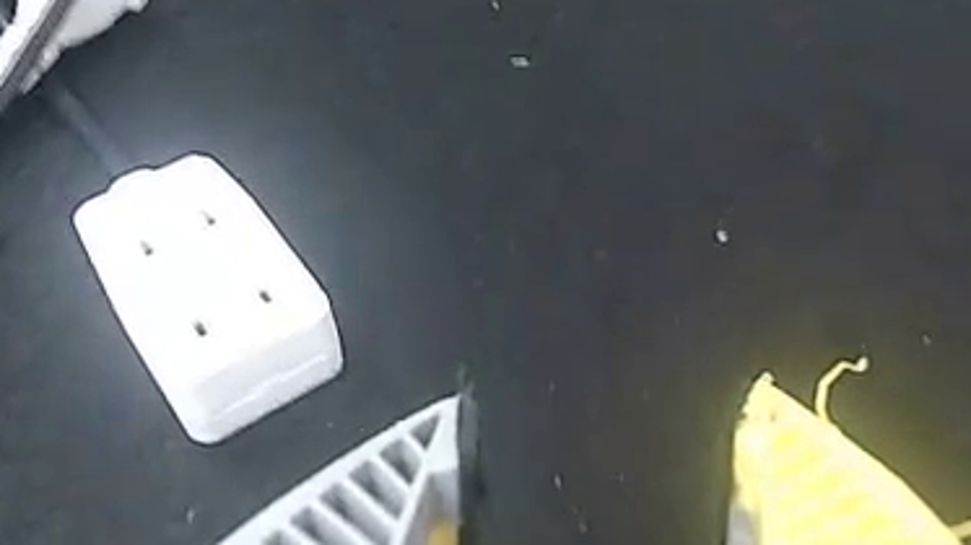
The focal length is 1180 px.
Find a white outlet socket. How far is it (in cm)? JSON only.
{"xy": [206, 297], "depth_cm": 20.2}
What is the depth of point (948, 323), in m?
0.24
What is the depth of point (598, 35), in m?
0.28
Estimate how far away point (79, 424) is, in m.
0.21
